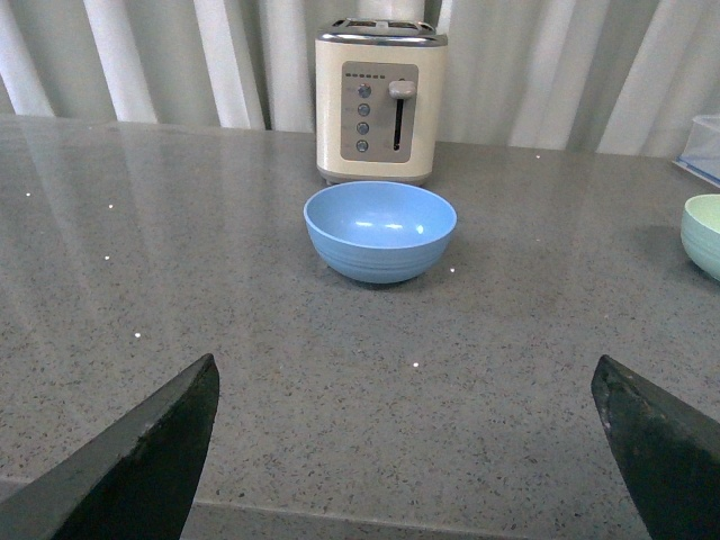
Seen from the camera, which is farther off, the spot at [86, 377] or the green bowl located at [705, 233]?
the green bowl located at [705, 233]
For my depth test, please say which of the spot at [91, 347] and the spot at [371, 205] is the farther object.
the spot at [371, 205]
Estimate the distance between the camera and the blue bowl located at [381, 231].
18.4 inches
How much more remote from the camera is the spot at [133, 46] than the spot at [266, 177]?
4.9 inches
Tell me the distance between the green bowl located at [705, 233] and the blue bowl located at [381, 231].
11.7 inches
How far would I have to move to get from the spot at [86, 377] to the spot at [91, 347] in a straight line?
1.2 inches
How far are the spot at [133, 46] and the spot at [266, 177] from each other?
14.6 inches
